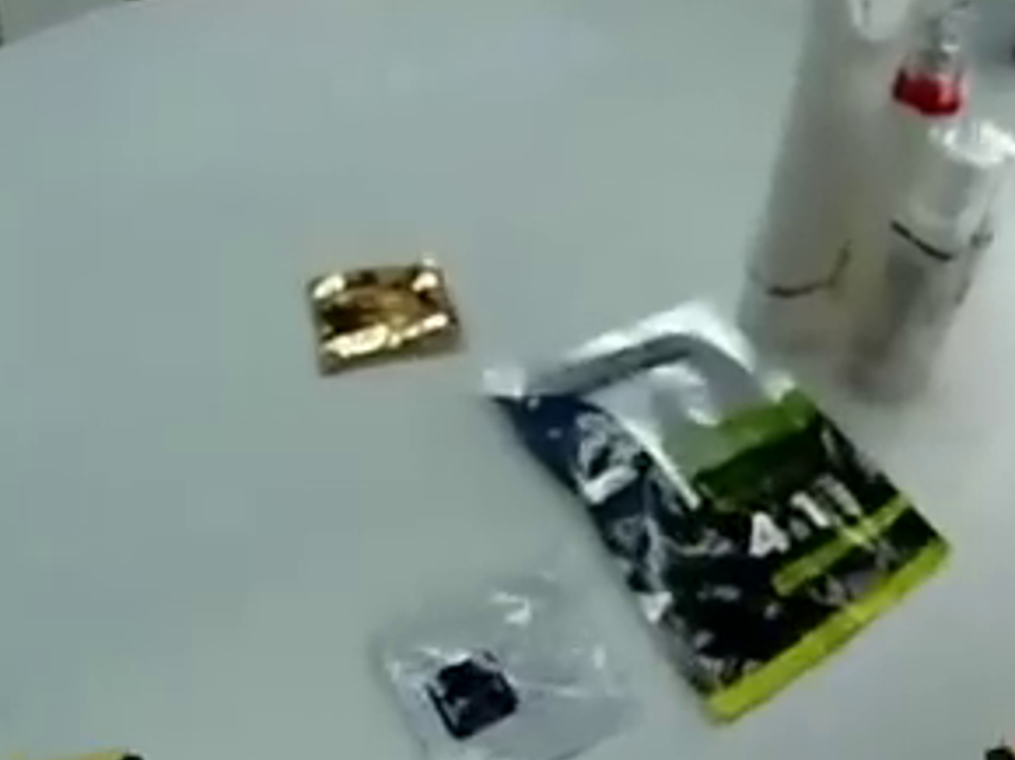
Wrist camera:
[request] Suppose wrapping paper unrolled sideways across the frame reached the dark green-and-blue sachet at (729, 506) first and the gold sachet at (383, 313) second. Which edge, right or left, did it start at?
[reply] Right.
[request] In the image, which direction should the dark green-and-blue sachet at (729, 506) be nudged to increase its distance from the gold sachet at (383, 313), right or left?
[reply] Right.
